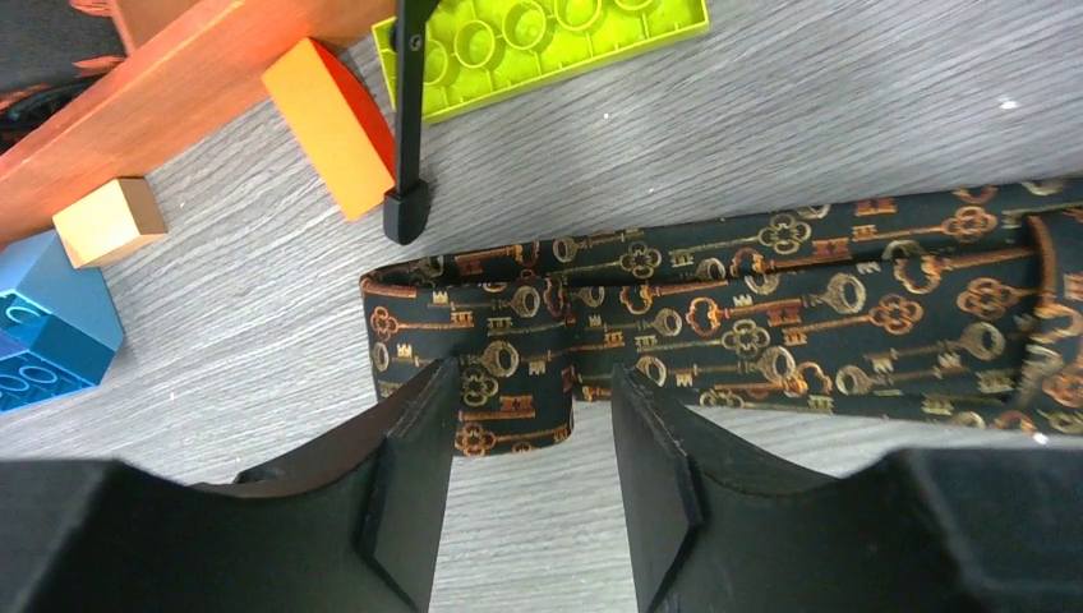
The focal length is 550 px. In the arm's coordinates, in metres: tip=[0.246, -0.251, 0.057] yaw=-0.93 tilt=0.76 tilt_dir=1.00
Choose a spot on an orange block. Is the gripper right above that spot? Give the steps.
Orange block: at (328, 109)
Spot straight below the gripper: (536, 370)
Gap right in the picture ~ -0.075 m
Gap up in the picture ~ 0.076 m
Picture right, in the arm's axes = (cos(yaw), sin(yaw)) = (cos(-0.93), sin(-0.93)) = (0.598, -0.802)
Picture up, in the arm's axes = (-sin(yaw), cos(yaw)) = (0.802, 0.598)
Move = gap right * picture right + gap up * picture up = -0.075 * (0.598, -0.802) + 0.076 * (0.802, 0.598) = (0.016, 0.106) m
New position = tip + move = (0.246, -0.251) + (0.016, 0.106) = (0.262, -0.145) m
Distance to move = sqrt(0.016**2 + 0.106**2) = 0.107 m
Lined up (within 0.02 m)? 0.107 >= 0.02, so no
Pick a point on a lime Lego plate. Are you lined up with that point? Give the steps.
Lime Lego plate: at (506, 45)
Spot straight below the gripper: (536, 370)
Gap right in the picture ~ -0.017 m
Gap up in the picture ~ 0.093 m
Picture right, in the arm's axes = (cos(yaw), sin(yaw)) = (cos(-0.93), sin(-0.93)) = (0.598, -0.802)
Picture up, in the arm's axes = (-sin(yaw), cos(yaw)) = (0.802, 0.598)
Move = gap right * picture right + gap up * picture up = -0.017 * (0.598, -0.802) + 0.093 * (0.802, 0.598) = (0.064, 0.069) m
New position = tip + move = (0.246, -0.251) + (0.064, 0.069) = (0.310, -0.182) m
Distance to move = sqrt(0.064**2 + 0.069**2) = 0.094 m
Lined up (within 0.02 m)? 0.094 >= 0.02, so no
